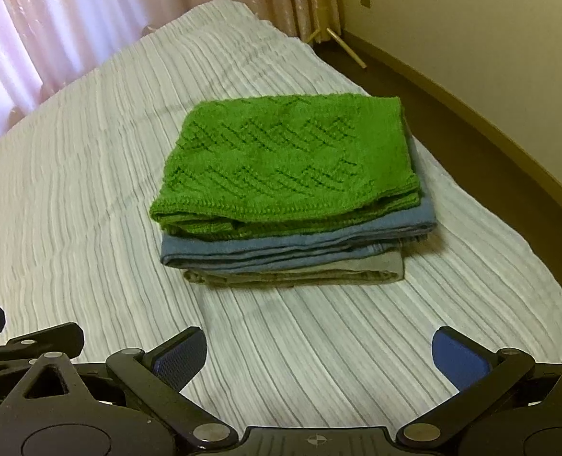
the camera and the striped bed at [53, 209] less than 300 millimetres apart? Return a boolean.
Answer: false
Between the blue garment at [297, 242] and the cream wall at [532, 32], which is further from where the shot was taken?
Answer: the cream wall
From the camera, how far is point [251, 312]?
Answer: about 429 millimetres
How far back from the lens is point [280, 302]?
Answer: about 425 millimetres
